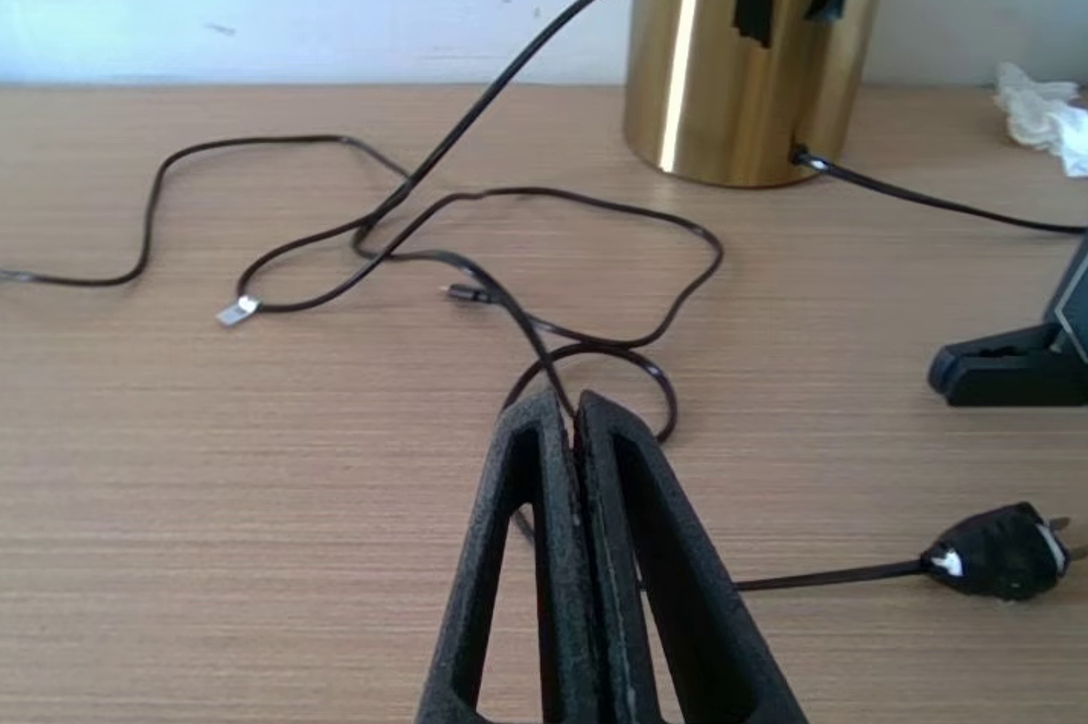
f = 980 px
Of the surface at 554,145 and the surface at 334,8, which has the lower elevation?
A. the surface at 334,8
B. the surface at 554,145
B
